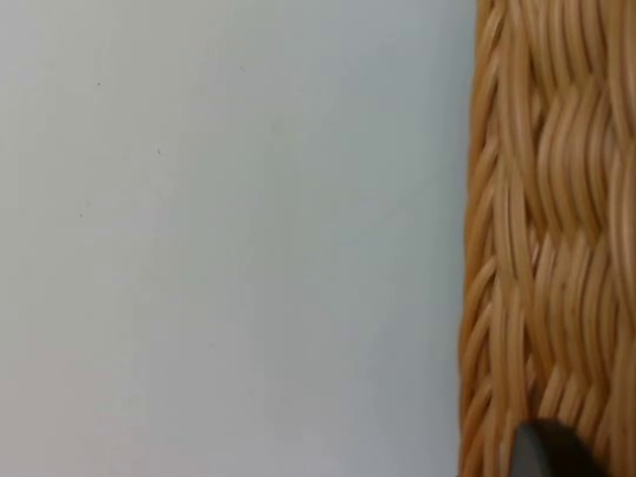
Measured in 3D, the distance from the point at (421, 142) to the point at (416, 181) is 0.6 inches.
From the lens, the point at (416, 181) is about 11.7 inches away.
Relative to the camera, the point at (117, 78) sits at a depth of 9.4 inches.
The depth of the point at (81, 211) is 9.1 inches.
As for the point at (302, 305) and the point at (79, 462), the farther away is the point at (302, 305).
Seen from the camera, the point at (421, 142) lies at a depth of 11.8 inches.
The camera depth at the point at (333, 425) is 10.6 inches.
